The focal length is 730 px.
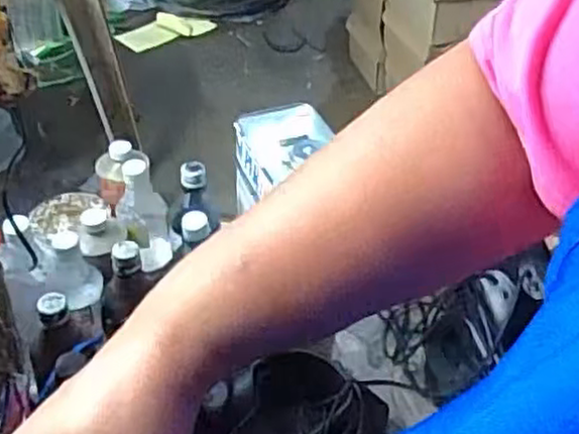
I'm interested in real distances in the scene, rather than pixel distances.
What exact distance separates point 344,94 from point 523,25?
3.722 ft

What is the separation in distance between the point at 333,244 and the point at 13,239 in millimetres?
617

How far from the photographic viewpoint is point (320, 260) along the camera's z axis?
0.307m

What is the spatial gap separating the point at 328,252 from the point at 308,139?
0.592m

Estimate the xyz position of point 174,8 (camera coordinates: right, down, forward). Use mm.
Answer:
(-249, -449, 1546)

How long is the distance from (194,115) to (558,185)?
1136 millimetres

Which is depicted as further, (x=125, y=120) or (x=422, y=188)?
(x=125, y=120)

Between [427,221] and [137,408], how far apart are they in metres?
0.138

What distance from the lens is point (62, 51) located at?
56.05 inches

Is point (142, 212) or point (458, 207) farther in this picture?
point (142, 212)

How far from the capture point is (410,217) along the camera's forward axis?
308 mm

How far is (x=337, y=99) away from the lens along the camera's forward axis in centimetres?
141.8

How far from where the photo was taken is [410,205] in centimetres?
30.7

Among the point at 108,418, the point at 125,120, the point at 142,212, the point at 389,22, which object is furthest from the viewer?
the point at 389,22

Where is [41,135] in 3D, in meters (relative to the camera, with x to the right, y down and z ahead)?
(-0.427, -0.140, 1.247)

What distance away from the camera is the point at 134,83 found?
1359 mm

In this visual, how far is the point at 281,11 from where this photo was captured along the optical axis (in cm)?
161.3

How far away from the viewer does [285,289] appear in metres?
0.306

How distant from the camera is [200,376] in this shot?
301 millimetres

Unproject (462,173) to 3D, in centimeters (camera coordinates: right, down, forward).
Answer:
(7.2, -1.8, 30.7)

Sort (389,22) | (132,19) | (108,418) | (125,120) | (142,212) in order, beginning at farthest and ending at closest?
(132,19) → (389,22) → (125,120) → (142,212) → (108,418)

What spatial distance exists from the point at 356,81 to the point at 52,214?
688 mm
